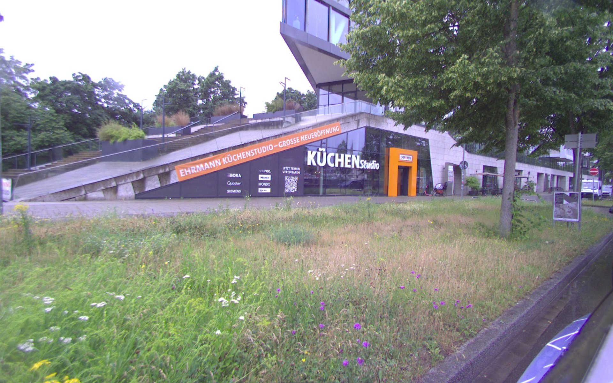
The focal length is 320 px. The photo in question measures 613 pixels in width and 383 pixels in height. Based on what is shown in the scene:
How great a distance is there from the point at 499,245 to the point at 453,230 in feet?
5.13

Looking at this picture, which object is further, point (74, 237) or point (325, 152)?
point (325, 152)

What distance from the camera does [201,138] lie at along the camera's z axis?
21.2 m

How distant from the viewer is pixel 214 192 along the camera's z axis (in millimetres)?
17418

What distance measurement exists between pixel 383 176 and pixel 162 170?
18132 mm

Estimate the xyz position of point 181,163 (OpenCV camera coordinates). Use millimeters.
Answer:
(-6215, -1206, 16244)

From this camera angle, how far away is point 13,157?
103 ft

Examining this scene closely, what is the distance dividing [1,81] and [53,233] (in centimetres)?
360

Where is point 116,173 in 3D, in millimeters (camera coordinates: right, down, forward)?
(-8813, -652, 14983)

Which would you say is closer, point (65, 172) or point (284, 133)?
point (65, 172)

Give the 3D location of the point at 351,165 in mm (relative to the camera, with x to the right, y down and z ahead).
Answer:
(3704, -1593, 23723)

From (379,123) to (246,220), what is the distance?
66.8ft

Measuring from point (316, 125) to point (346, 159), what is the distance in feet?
11.4

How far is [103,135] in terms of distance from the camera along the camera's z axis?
18.9 metres

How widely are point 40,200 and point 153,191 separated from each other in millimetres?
4302

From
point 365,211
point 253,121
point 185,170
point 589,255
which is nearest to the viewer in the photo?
point 589,255

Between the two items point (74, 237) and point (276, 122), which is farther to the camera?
point (276, 122)

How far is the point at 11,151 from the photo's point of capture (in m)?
35.6

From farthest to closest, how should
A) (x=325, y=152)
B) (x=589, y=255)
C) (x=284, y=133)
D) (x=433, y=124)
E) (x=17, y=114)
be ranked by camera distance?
(x=17, y=114) → (x=325, y=152) → (x=284, y=133) → (x=433, y=124) → (x=589, y=255)

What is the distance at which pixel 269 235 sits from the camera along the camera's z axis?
6132 mm

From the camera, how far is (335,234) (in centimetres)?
720

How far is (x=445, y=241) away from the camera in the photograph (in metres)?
6.60

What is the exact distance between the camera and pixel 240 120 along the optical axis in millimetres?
27999
